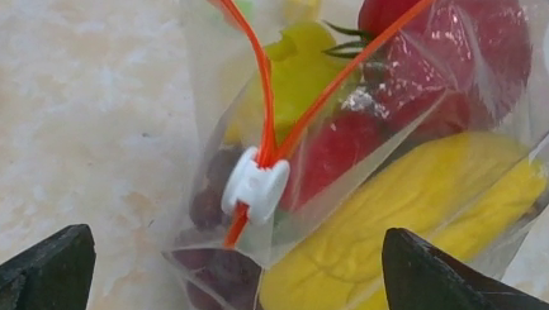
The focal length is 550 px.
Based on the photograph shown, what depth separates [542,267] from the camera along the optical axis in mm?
341

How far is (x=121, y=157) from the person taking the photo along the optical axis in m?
0.37

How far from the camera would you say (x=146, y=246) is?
33.0 cm

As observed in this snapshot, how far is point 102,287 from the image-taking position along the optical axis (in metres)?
0.31

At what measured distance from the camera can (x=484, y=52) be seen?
0.16 meters

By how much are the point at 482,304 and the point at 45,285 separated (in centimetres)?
8.4

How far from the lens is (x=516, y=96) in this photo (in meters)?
0.17

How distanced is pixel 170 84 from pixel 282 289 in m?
0.25

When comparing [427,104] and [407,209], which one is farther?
[407,209]

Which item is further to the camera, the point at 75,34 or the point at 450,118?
the point at 75,34

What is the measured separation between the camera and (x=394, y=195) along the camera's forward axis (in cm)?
19.2

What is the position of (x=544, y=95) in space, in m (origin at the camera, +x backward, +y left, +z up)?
(-0.178, -0.084, 0.018)

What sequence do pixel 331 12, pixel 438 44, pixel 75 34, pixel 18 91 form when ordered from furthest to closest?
1. pixel 331 12
2. pixel 75 34
3. pixel 18 91
4. pixel 438 44

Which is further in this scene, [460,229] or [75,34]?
[75,34]

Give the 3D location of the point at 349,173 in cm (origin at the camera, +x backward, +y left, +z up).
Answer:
(-14.8, -1.9, -0.5)

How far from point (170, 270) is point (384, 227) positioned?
0.540 feet

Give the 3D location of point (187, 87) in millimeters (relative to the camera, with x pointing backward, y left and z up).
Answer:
(-417, 68, 51)

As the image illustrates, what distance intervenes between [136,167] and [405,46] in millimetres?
258

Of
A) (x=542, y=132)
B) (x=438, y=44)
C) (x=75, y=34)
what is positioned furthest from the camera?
(x=75, y=34)

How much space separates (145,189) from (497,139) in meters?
0.24

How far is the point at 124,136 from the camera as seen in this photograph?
0.38 metres

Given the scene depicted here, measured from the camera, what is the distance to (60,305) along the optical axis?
0.12m

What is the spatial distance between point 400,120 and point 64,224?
0.25m
